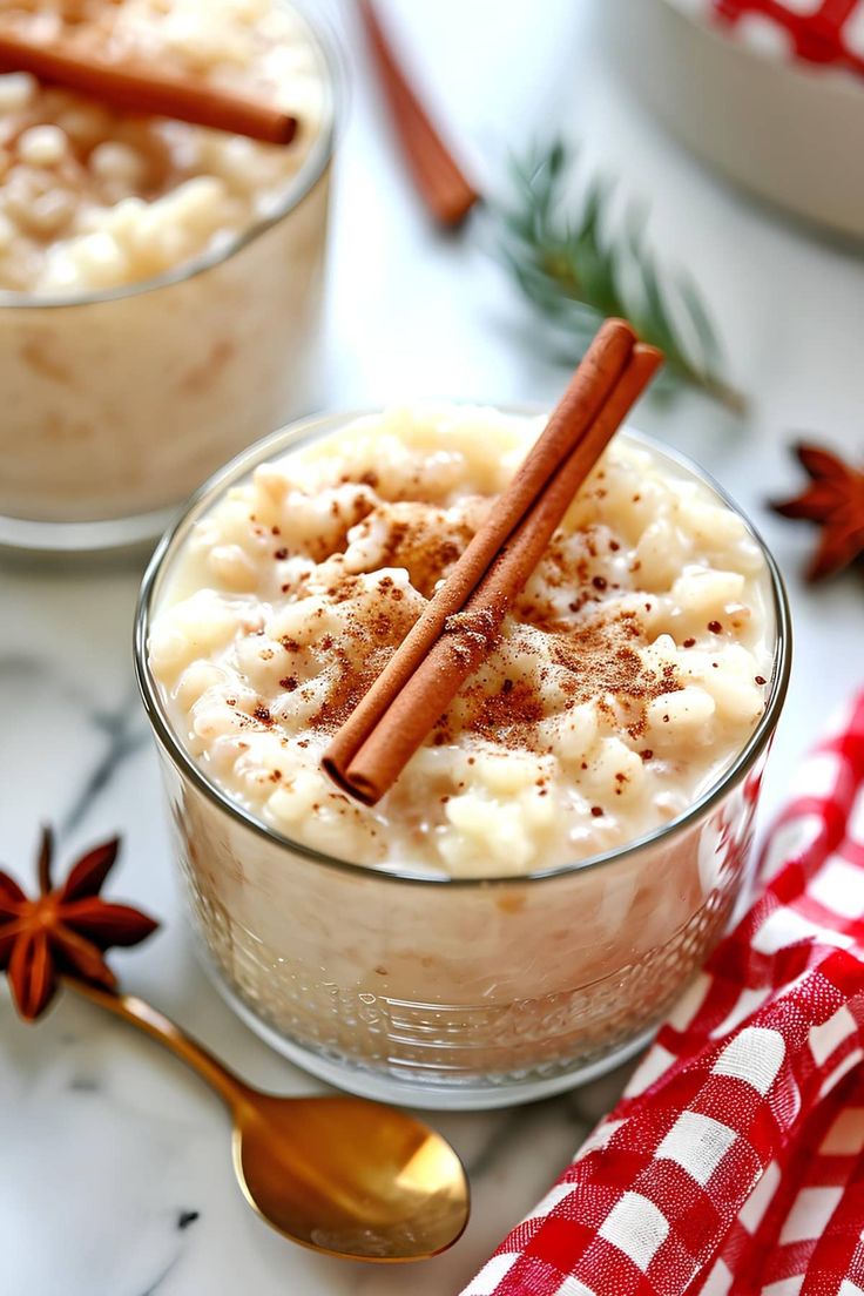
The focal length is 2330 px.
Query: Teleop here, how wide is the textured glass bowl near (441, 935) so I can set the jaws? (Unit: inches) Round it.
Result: 4 in
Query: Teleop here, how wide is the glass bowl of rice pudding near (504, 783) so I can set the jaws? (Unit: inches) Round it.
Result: 4 in
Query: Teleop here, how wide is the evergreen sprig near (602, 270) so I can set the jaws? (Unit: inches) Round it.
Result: 1 in
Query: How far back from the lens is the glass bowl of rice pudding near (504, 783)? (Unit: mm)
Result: 315 mm
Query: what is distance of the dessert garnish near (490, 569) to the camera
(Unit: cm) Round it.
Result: 34 cm
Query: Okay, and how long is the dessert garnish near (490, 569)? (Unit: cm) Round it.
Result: 8 cm
